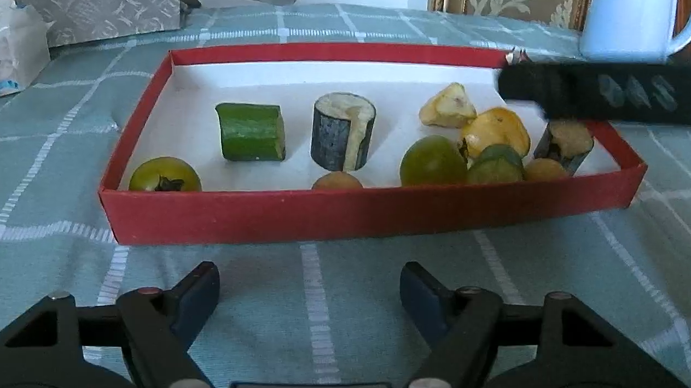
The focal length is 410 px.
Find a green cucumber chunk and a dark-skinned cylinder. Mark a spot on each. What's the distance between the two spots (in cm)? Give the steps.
Green cucumber chunk: pixel (251, 131), depth: about 22.1 cm
Dark-skinned cylinder: pixel (344, 131), depth: about 22.0 cm
Difference in the image plane: about 5.0 cm
Depth difference = 22.1 - 22.0 = 0.1 cm
Straight-line distance = sqrt(difference in the image plane^2 + depth difference^2) = sqrt(5.0^2 + 0.1^2) = 5.0 cm
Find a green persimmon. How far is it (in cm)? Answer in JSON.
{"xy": [165, 176], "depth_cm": 17.4}
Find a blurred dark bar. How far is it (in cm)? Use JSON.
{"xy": [626, 92], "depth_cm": 11.1}
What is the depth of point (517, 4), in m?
0.714
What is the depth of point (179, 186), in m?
0.176
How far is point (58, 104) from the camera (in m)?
0.311
